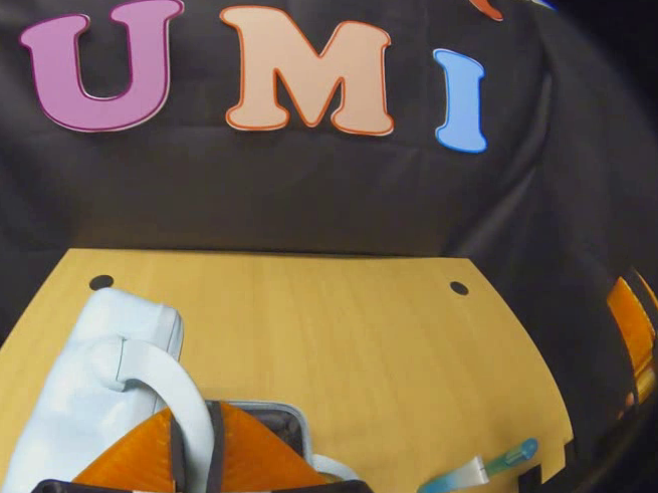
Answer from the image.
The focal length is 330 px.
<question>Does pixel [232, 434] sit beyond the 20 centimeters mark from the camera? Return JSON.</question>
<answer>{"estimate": false}</answer>
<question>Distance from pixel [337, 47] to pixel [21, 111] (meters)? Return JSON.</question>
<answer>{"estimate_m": 0.617}</answer>
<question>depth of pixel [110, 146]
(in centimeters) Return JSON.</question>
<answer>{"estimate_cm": 47.6}</answer>
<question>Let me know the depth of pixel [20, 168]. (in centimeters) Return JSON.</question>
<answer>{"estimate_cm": 41.0}</answer>
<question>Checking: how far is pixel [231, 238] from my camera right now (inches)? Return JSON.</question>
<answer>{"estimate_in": 27.0}</answer>
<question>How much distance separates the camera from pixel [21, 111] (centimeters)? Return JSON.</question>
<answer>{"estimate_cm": 35.1}</answer>
